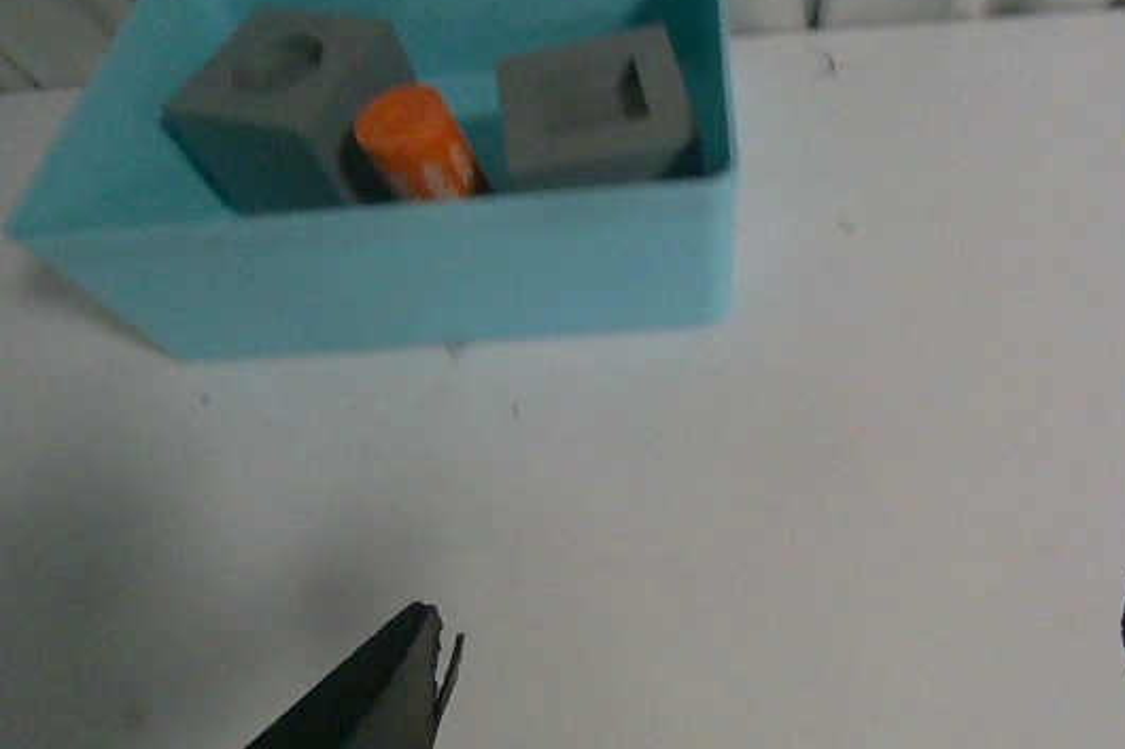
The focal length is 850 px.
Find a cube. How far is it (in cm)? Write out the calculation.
Location: (597, 111)
Edges: (503, 128), (687, 96)
Size in pixels = sqrt((687 - 503)^2 + (128 - 96)^2) = 187 px
Physical size ≈ 8.8 cm
Depth = focal length * physical size / size in pixels = 850 * 8.8 / 187 = 40.0 cm
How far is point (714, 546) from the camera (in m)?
0.371
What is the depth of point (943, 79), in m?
0.513
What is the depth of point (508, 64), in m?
0.421
